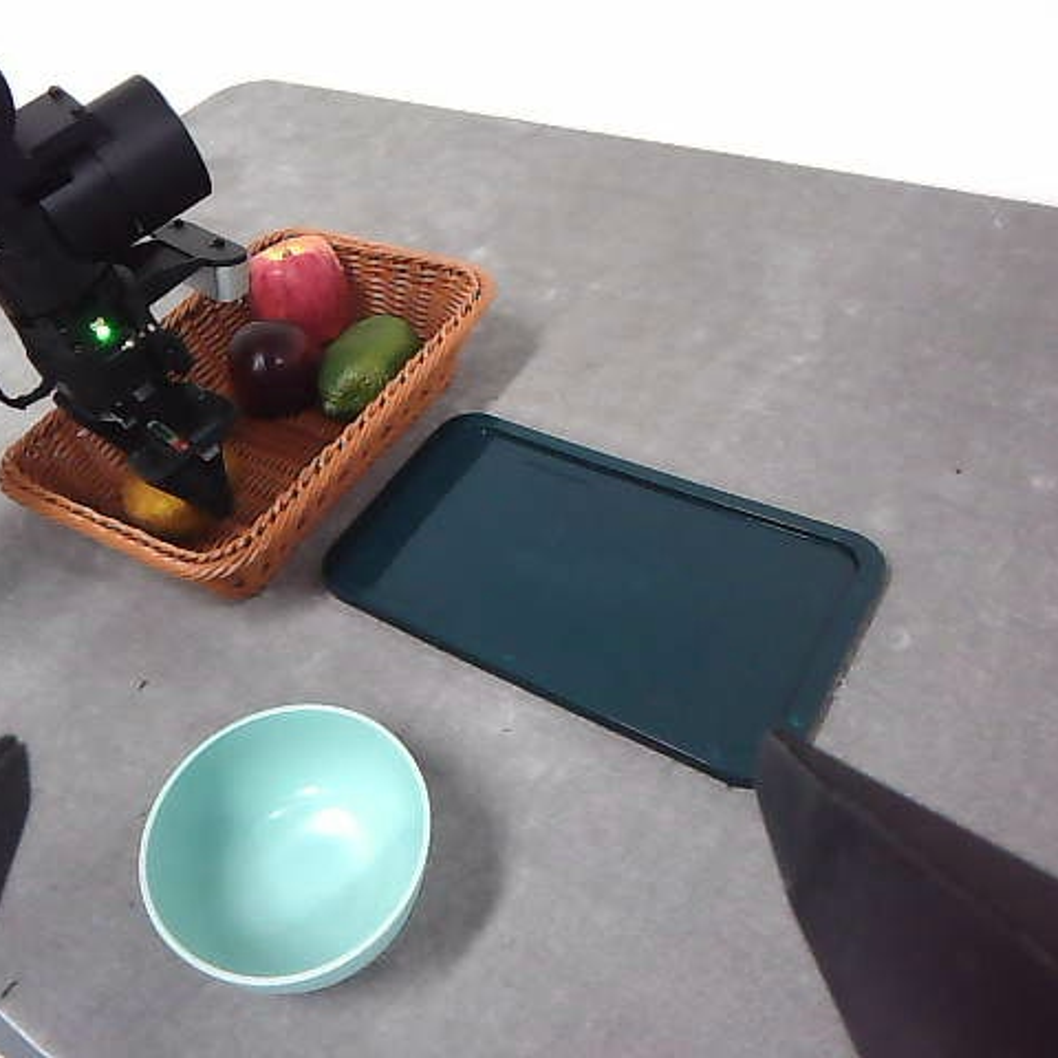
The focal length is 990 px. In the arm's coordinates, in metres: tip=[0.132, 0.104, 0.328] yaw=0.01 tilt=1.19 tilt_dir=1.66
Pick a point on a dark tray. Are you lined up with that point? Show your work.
Dark tray: pixel (691, 616)
Spot straight below the gripper: below the picture
Error right in the picture ~ 0.098 m
Error up in the picture ~ 0.267 m
Picture right, in the arm's axes = (cos(yaw), sin(yaw)) = (cos(0.01), sin(0.01)) = (1.000, 0.010)
Picture up, in the arm's axes = (-sin(yaw), cos(yaw)) = (-0.010, 1.000)
Move = error right * picture right + error up * picture up = 0.098 * (1.000, 0.010) + 0.267 * (-0.010, 1.000) = (0.095, 0.268) m
New position = tip + move = (0.132, 0.104) + (0.095, 0.268) = (0.227, 0.372) m
Distance to move = sqrt(0.095**2 + 0.268**2) = 0.284 m
Lined up (within 0.02 m)? 0.284 >= 0.02, so no
